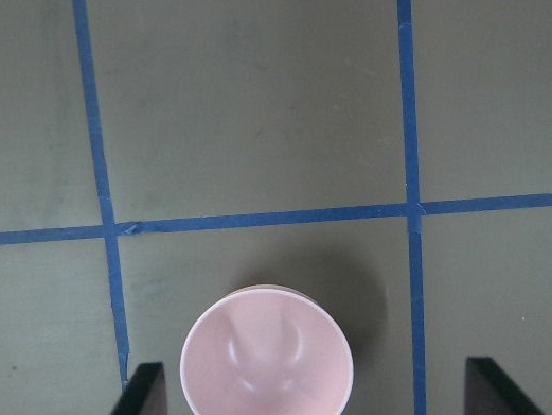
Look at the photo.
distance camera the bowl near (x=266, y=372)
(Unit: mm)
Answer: 393 mm
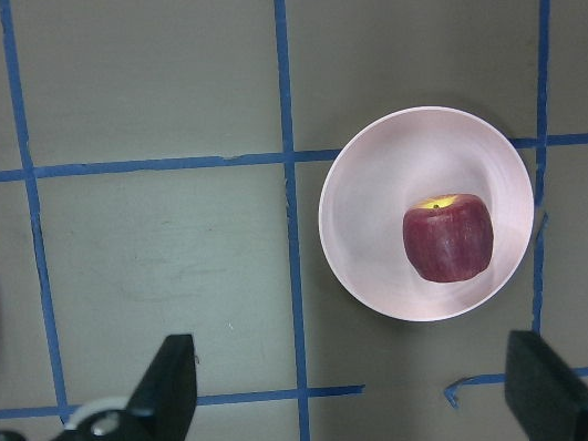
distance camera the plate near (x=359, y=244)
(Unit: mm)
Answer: 488 mm
